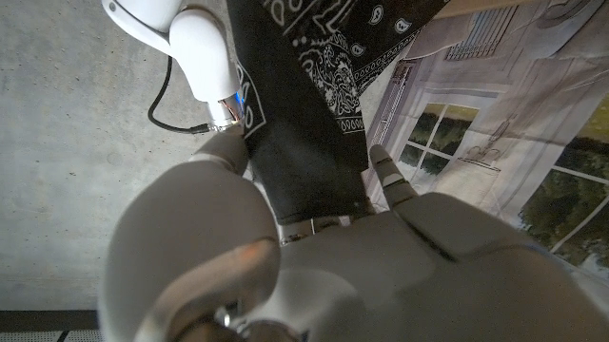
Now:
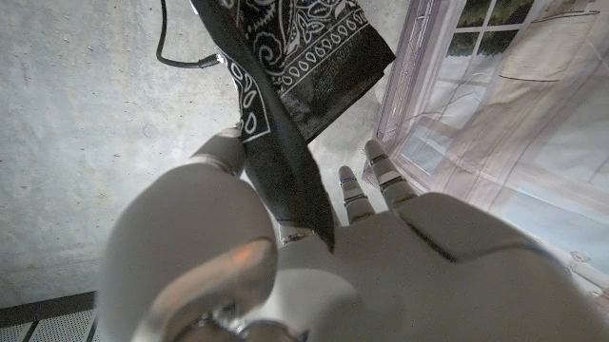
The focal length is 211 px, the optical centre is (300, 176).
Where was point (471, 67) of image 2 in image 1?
[415, 178]
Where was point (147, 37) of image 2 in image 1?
[135, 81]
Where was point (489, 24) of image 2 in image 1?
[430, 146]
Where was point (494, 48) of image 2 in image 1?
[432, 168]
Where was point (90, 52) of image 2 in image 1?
[76, 81]
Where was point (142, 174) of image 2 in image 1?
[94, 197]
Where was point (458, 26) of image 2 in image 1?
[409, 139]
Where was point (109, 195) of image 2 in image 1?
[51, 210]
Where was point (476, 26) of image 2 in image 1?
[421, 144]
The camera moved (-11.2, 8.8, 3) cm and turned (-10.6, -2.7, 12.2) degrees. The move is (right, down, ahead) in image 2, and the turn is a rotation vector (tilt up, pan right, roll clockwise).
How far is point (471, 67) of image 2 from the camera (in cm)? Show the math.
Match in image 1: (415, 178)
Lens distortion: small, but non-square pixels can throw off triangulation
Estimated depth ≈ 58.6 cm
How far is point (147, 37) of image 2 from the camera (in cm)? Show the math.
Match in image 1: (135, 81)
Lens distortion: small, but non-square pixels can throw off triangulation
Estimated depth ≈ 62.8 cm
